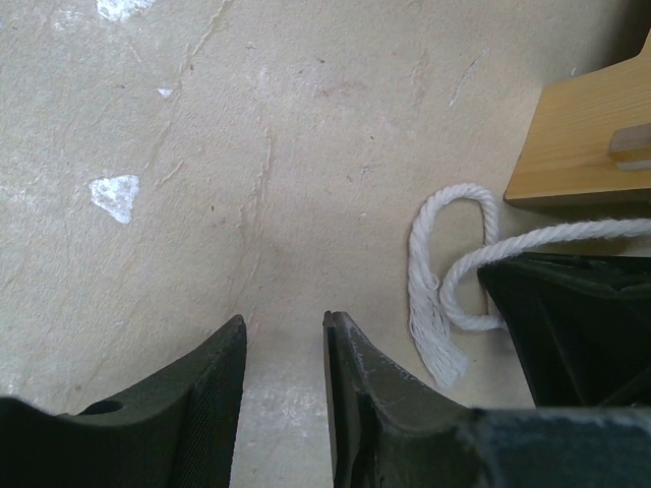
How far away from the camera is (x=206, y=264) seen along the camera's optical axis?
0.166 metres

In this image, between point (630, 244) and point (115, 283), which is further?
point (630, 244)

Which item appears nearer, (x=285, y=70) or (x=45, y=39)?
(x=45, y=39)

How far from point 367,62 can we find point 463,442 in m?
0.177

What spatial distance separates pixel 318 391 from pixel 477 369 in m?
0.081

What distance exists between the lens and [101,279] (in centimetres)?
15.4

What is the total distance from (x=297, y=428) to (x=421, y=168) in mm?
125

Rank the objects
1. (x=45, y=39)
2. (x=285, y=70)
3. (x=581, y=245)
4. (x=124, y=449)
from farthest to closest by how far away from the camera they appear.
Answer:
(x=581, y=245), (x=285, y=70), (x=45, y=39), (x=124, y=449)

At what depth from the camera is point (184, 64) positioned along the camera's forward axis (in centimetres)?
16.1

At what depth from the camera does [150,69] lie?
0.157 metres

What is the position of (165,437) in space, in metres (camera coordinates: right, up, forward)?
(-0.022, -0.027, 0.060)

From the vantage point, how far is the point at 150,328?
16.0cm

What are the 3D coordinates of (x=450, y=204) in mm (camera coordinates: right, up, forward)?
(57, 18, 203)

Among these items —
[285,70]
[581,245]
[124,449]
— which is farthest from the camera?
[581,245]

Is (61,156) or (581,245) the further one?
(581,245)

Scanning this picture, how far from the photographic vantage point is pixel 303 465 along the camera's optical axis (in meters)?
0.183

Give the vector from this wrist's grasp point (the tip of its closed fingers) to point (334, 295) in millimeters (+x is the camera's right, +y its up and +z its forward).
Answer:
(15, 4, 37)

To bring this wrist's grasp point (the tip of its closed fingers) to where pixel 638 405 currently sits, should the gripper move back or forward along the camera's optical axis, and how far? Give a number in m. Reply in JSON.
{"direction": "back", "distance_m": 0.023}

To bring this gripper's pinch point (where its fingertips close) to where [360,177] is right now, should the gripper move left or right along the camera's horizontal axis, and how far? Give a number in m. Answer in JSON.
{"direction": "right", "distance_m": 0.026}

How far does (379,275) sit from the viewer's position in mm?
192

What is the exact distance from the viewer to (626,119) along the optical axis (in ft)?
0.542

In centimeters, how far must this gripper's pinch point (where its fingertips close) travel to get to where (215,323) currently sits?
3.8

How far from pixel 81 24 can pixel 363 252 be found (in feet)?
0.442

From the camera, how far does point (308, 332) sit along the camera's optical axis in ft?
0.596

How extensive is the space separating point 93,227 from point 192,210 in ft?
0.115

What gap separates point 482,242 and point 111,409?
0.181 m

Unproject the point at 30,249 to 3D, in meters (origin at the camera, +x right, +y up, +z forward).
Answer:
(-0.101, -0.002, 0.146)
